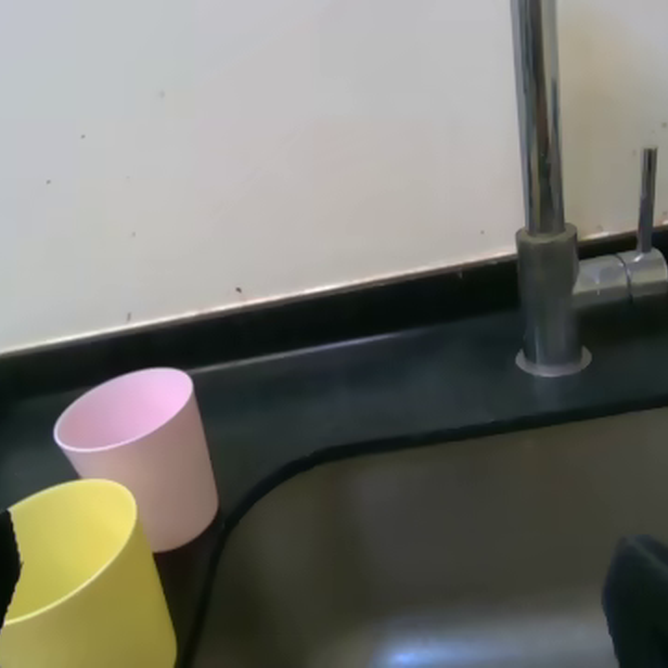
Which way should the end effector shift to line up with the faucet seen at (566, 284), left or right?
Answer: right
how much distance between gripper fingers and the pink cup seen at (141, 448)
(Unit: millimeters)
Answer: 222mm
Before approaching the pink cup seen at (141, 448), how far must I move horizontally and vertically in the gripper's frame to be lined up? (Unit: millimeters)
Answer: 88mm to the left, then 114mm down
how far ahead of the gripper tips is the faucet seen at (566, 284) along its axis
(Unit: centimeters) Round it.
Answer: 28cm
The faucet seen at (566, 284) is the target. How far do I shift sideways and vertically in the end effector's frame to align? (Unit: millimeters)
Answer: 153mm to the right, then 71mm down
